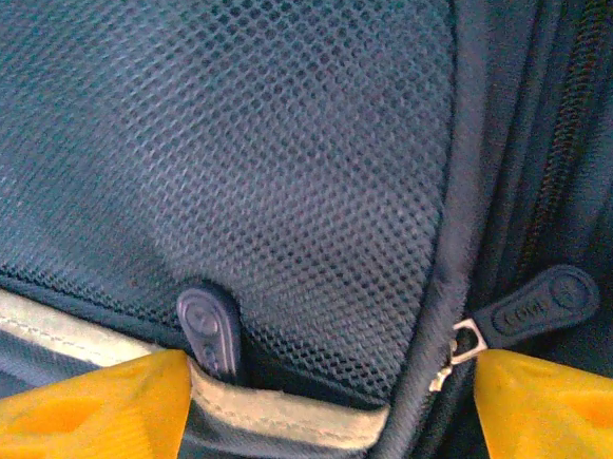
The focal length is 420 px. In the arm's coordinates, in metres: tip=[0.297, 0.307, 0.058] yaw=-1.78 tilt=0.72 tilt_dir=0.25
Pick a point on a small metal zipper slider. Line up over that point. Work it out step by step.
Small metal zipper slider: pixel (560, 299)
Going straight down, the gripper lands at: (335, 371)
Gap right in the image ~ 0.048 m
Gap up in the image ~ 0.015 m
Image right, in the arm's axes = (cos(yaw), sin(yaw)) = (cos(-1.78), sin(-1.78)) = (-0.208, -0.978)
Image up, in the arm's axes = (-sin(yaw), cos(yaw)) = (0.978, -0.208)
Move = gap right * image right + gap up * image up = 0.048 * (-0.208, -0.978) + 0.015 * (0.978, -0.208) = (0.005, -0.050) m
Target = tip + move = (0.297, 0.307) + (0.005, -0.050) = (0.302, 0.257) m
Distance to move = sqrt(0.005**2 + (-0.050)**2) = 0.050 m
Already lined up (within 0.02 m)? 0.050 >= 0.02, so no
